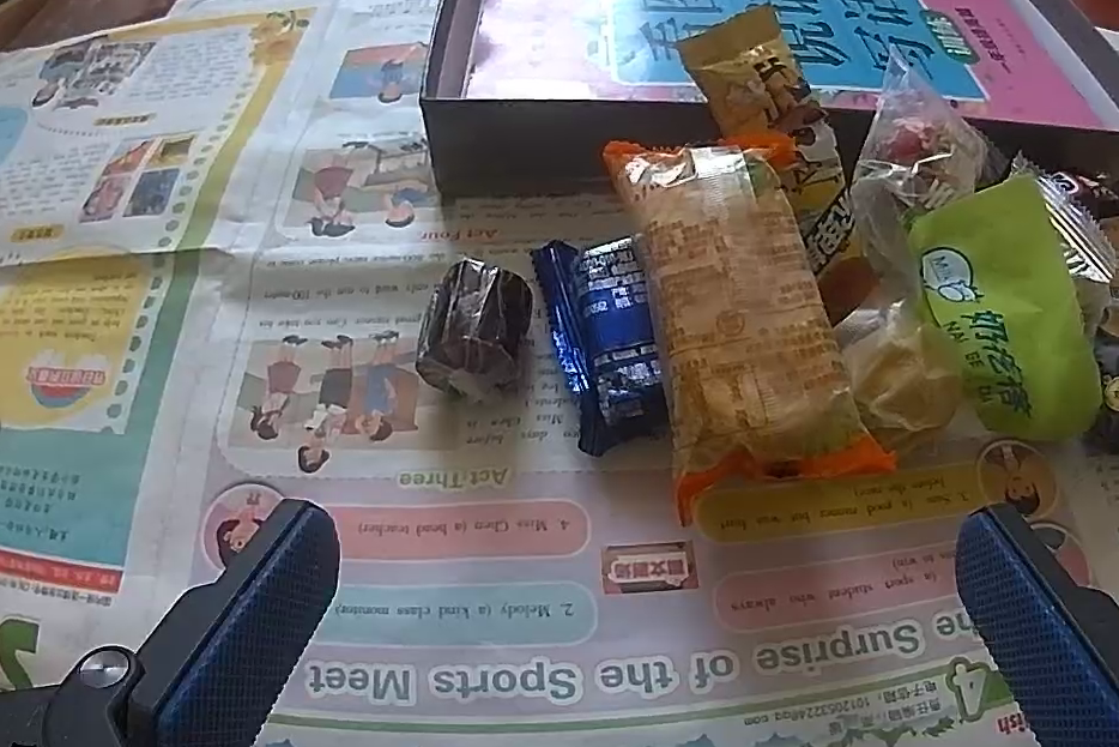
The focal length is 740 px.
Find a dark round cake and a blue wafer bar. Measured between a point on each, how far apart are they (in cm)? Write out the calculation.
Dark round cake: at (475, 327), depth ≈ 18.5 cm
Blue wafer bar: at (610, 345), depth ≈ 19.0 cm
Difference in the image plane ≈ 3.5 cm
Depth difference = 19.0 - 18.5 = 0.5 cm
Total distance = √(difference in the image plane² + depth difference²) = √(3.5² + 0.5²) = 3.5 cm
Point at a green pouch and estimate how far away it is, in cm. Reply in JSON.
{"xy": [1011, 303], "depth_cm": 16.3}
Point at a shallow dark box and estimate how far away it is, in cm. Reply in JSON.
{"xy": [465, 4], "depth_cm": 29.7}
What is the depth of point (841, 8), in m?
0.341
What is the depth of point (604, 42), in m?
0.304
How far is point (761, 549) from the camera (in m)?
0.178
